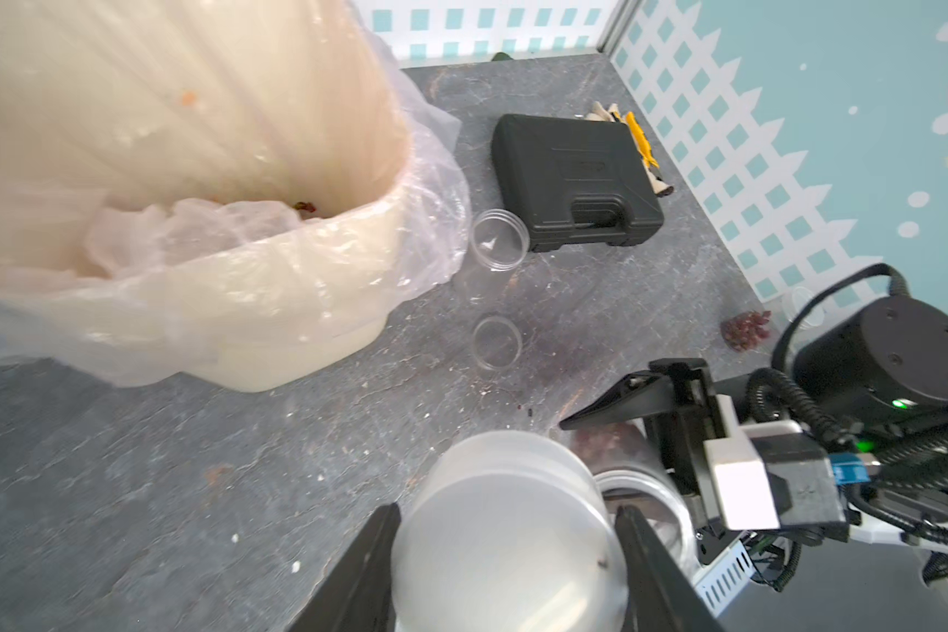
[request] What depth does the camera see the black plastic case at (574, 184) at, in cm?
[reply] Depth: 52.4 centimeters.
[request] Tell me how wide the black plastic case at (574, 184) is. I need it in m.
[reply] Around 0.233 meters across.
